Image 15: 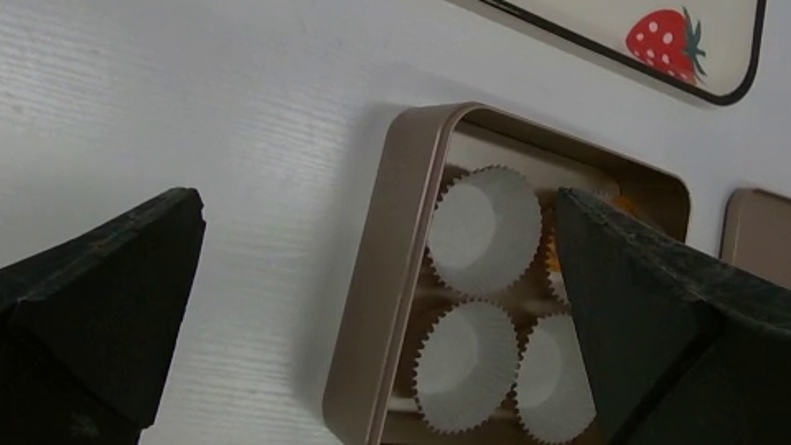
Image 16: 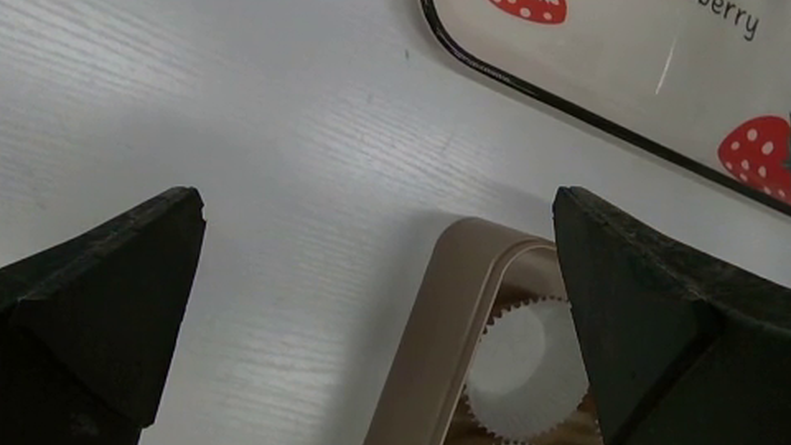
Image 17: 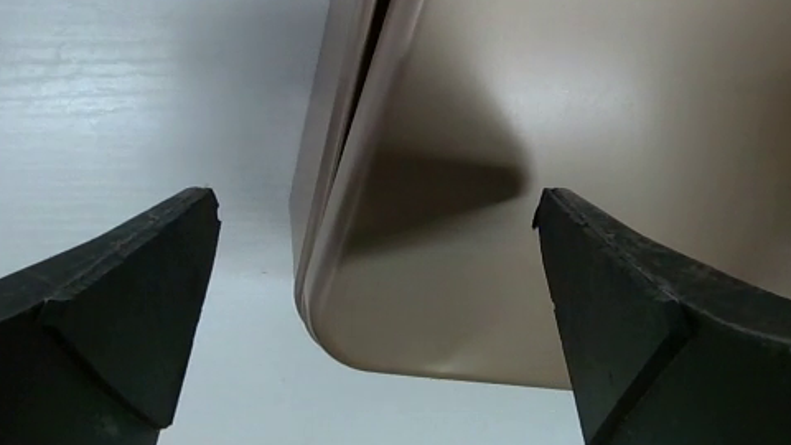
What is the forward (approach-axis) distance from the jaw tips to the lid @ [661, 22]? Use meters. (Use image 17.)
0.033
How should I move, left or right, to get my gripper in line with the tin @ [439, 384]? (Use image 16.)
right
